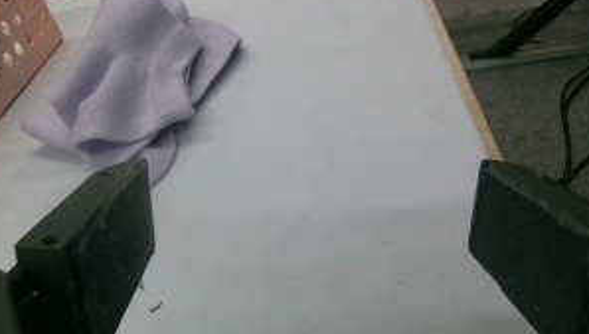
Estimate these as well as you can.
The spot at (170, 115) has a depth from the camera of 19.8 centimeters.
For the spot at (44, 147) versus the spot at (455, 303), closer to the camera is the spot at (455, 303).
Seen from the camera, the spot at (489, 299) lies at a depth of 12.4 centimeters.
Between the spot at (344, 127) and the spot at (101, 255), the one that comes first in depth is the spot at (101, 255).
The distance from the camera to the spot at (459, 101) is 18.6 centimeters.
